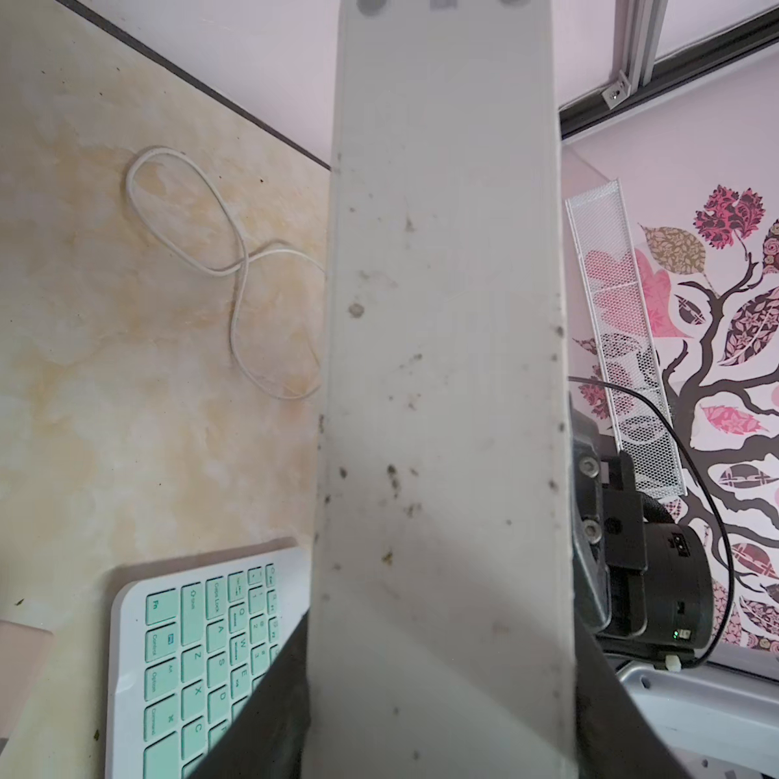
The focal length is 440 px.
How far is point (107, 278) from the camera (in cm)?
27.3
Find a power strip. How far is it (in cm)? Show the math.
Location: (444, 339)
Endpoints: (325, 389), (567, 389)
Span in the image = 567 - 325 = 242 px
Real span ≈ 4.1 cm
Distance from the camera = focal length · real span / span in the image = 440 · 4.1 / 242 = 7.5 cm
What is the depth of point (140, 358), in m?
0.280
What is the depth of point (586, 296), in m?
0.715
